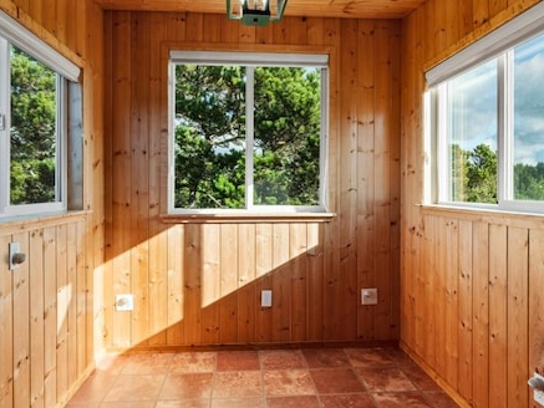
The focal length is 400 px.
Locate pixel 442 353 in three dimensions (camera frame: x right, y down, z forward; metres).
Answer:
(1.05, 0.92, 2.50)

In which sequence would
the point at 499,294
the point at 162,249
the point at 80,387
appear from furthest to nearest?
the point at 162,249
the point at 80,387
the point at 499,294

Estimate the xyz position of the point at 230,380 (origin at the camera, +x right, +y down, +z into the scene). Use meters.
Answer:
(-0.26, 1.12, 2.56)

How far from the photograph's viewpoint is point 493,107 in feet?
7.02

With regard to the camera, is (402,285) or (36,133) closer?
(36,133)

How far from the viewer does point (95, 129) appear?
8.82ft

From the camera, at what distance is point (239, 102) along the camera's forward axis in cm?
302

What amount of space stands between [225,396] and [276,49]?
93.6 inches

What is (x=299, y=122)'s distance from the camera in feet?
10.1

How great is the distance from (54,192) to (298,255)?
1.71 meters

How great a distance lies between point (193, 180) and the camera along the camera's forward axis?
3.02m

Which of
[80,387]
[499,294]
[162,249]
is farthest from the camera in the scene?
[162,249]

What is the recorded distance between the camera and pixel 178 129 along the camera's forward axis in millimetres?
2995

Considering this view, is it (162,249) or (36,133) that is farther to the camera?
(162,249)

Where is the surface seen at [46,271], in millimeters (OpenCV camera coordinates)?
(-1169, 350, 2056)

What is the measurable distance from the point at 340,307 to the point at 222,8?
237 centimetres

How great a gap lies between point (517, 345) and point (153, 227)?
231 cm

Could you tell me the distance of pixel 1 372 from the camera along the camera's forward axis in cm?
166

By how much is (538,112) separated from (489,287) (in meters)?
0.88

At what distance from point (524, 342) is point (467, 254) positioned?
543mm

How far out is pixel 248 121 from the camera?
302 centimetres

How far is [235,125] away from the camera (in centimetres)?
302
